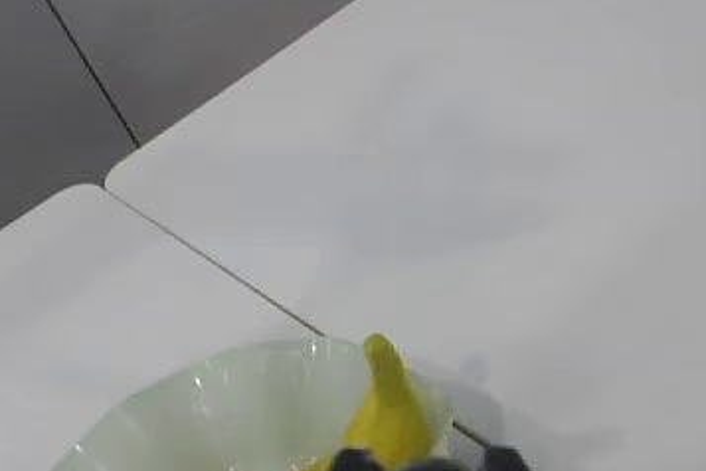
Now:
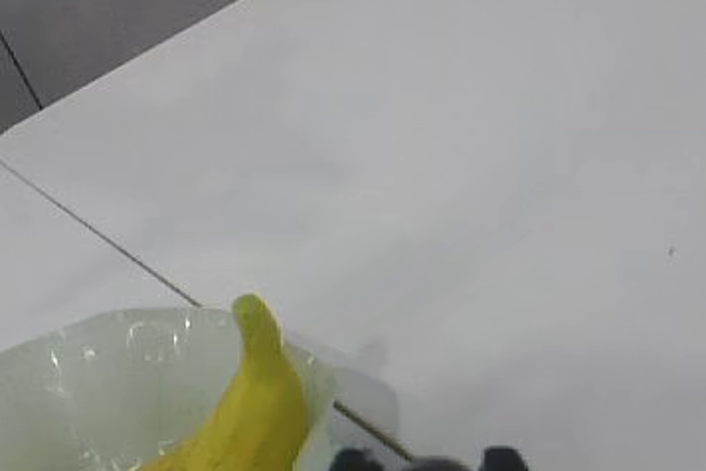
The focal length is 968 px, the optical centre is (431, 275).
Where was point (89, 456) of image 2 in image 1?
[234, 470]
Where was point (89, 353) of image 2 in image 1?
[227, 376]
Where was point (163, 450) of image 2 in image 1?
[297, 463]
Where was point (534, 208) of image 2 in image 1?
[615, 224]
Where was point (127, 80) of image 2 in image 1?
[221, 112]
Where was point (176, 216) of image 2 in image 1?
[282, 244]
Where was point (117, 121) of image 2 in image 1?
[217, 154]
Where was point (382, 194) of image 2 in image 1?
[470, 216]
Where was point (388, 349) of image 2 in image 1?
[489, 363]
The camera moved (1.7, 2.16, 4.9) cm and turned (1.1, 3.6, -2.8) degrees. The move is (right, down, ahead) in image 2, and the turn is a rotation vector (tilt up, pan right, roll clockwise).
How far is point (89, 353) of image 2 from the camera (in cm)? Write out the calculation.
Same point in image 1: (227, 376)
Lens distortion: small
Corrected for the turn = (227, 376) rotated by (-1.1, -3.6, 2.8) degrees = (157, 385)
Disparity in x = 157 − 89 = 68 px
Pixels from centre = 157 − 431 = -274 px
Depth = (focal length × move right − pixels from centre × move ahead) ÷ disparity = (968 × 1.7 − (-274) × 4.9) ÷ 68 = (1645.6 − (-1342.6)) ÷ 68 = 2988.2 ÷ 68 = 43.9 cm
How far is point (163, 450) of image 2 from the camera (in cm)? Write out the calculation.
Same point in image 1: (297, 463)
Lens distortion: small
Corrected for the turn = (297, 463) rotated by (-1.1, -3.6, 2.8) degrees = (224, 476)
Disparity in x = 224 − 163 = 61 px
Pixels from centre = 224 − 431 = -207 px
Depth = (focal length × move right − pixels from centre × move ahead) ÷ disparity = (968 × 1.7 − (-207) × 4.9) ÷ 61 = (1645.6 − (-1014.3)) ÷ 61 = 2659.9 ÷ 61 = 43.6 cm
